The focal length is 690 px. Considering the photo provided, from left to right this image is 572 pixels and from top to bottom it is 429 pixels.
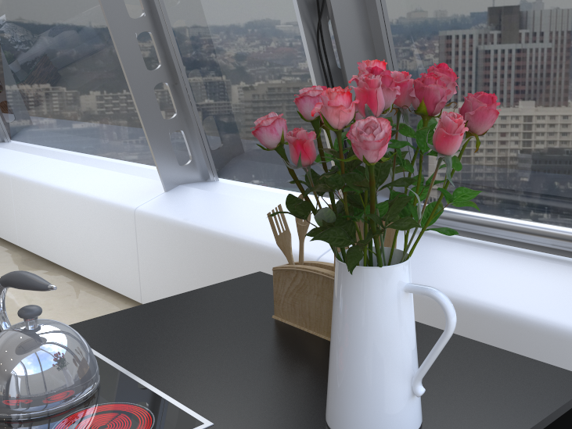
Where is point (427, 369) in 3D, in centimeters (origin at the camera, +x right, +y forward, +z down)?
(22, 108, 24)

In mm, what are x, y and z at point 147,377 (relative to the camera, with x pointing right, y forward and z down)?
(-268, 1363, 317)

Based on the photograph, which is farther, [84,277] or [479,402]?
[84,277]

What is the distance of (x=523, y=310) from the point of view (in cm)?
222

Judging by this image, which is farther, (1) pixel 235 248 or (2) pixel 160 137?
(2) pixel 160 137

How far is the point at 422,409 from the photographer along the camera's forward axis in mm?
1193

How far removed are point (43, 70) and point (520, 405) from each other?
5089mm

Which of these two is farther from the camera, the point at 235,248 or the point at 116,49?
the point at 116,49

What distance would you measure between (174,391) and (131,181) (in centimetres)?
336

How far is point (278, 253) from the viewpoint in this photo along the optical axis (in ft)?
10.2

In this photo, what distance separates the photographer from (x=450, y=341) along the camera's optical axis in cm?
147

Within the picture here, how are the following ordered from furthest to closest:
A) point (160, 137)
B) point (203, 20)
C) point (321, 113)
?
1. point (160, 137)
2. point (203, 20)
3. point (321, 113)

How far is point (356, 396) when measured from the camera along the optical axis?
109cm

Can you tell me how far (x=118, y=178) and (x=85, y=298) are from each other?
81 centimetres

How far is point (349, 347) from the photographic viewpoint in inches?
42.6

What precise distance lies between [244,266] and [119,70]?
196 cm

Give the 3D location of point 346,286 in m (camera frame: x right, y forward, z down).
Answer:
(0.09, 1.08, 0.11)

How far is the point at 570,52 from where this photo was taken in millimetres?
2237

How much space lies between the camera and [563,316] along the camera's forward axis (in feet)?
7.00

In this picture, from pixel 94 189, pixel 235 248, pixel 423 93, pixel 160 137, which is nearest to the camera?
pixel 423 93

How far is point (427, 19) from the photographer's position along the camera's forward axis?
2598 millimetres

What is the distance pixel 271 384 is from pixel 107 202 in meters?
3.21

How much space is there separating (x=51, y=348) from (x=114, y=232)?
10.2ft
